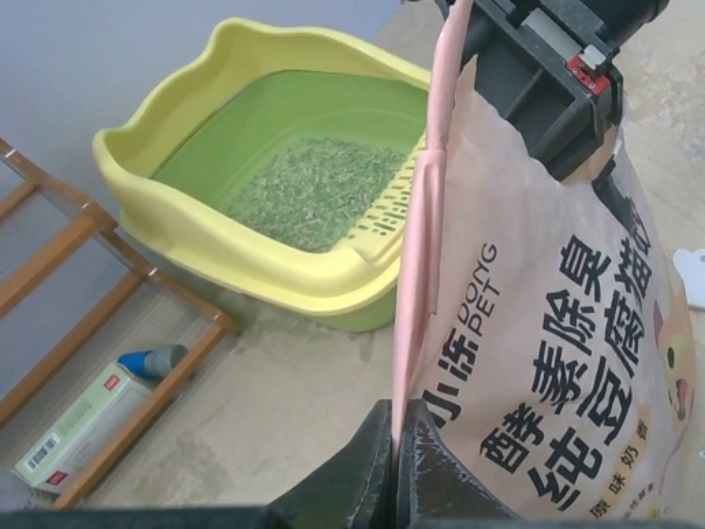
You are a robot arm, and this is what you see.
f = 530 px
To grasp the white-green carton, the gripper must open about 4.4cm.
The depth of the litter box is 63.4cm.
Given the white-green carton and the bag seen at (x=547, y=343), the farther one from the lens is the white-green carton.
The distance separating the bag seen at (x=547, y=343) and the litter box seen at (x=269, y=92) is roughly 57.6cm.
